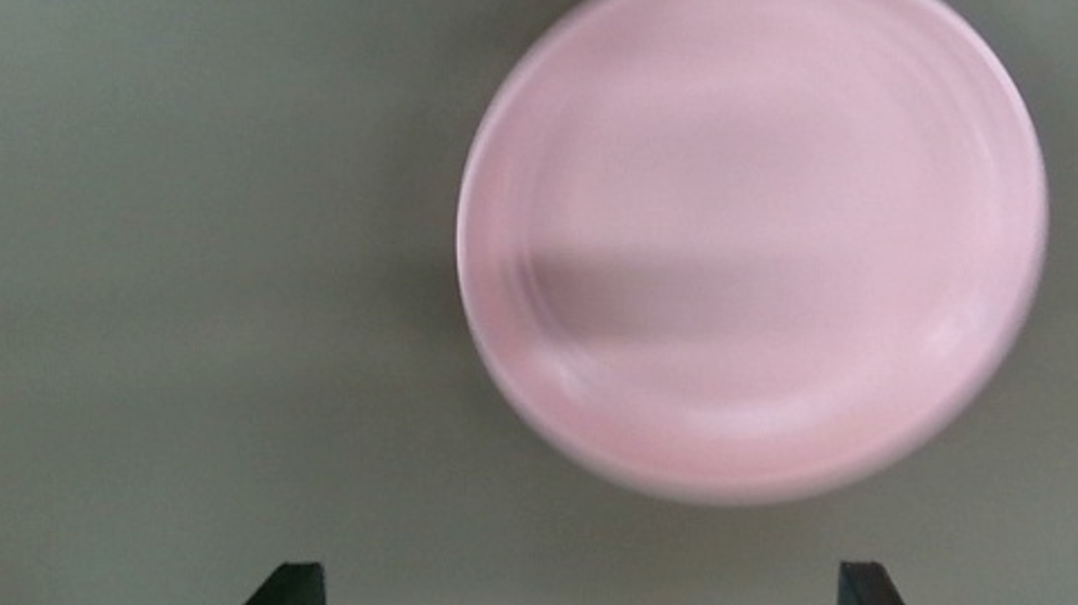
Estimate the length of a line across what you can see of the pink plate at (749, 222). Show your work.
Actual span: about 19.9 cm
Edges: (458, 224), (1047, 224)
Span in the image = 1047 - 458 = 589 px
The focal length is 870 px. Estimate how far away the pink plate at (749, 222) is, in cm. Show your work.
Depth = focal length * actual span / span in the image = 870 * 19.9 / 589 = 29.4 cm
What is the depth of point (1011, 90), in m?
0.276
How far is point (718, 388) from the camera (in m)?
0.335
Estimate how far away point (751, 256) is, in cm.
31.5
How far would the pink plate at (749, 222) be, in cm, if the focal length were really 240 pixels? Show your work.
Depth = focal length * actual span / span in the image = 240 * 19.9 / 589 = 8.1 cm
